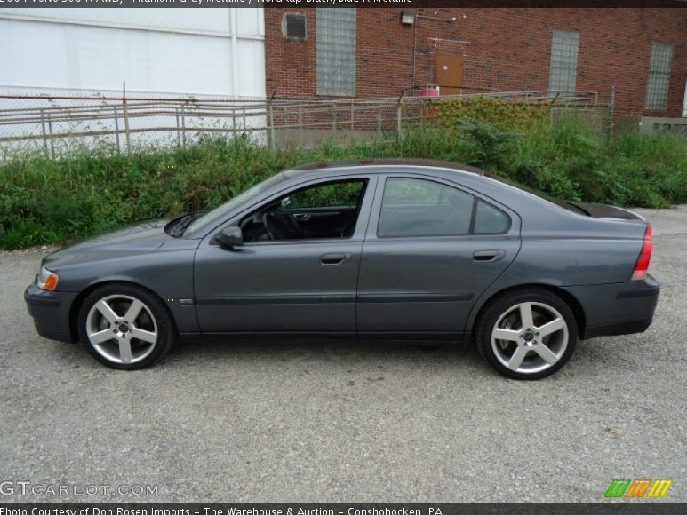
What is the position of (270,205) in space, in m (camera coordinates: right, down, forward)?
(-0.50, -0.36, 3.88)

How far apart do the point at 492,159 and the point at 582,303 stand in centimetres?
664

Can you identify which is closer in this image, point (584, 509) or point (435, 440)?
point (584, 509)

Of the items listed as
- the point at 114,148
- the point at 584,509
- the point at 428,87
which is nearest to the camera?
the point at 584,509

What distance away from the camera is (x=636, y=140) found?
13437mm

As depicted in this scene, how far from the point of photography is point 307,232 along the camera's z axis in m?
4.50

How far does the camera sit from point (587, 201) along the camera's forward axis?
34.3 ft

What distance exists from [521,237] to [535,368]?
88 cm

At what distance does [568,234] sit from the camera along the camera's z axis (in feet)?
12.2

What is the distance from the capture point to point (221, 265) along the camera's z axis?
12.3 ft

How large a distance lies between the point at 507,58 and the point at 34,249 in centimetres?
1797

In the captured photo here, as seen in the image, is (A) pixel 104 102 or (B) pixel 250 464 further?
(A) pixel 104 102

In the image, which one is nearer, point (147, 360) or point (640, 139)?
point (147, 360)

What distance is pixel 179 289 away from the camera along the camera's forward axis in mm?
3762

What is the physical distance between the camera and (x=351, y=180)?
3879 mm

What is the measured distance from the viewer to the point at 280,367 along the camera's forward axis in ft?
13.1

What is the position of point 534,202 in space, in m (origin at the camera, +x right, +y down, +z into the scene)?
(1.30, -0.38, 3.83)

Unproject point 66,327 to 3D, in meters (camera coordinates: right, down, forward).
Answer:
(-1.91, 0.48, 3.86)

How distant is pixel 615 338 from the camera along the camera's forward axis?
15.0ft

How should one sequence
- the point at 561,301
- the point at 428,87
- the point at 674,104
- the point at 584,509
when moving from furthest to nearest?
the point at 674,104
the point at 428,87
the point at 561,301
the point at 584,509

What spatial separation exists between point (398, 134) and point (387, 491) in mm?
9406

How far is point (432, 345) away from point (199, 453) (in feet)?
5.94

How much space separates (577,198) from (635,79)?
17.1 metres
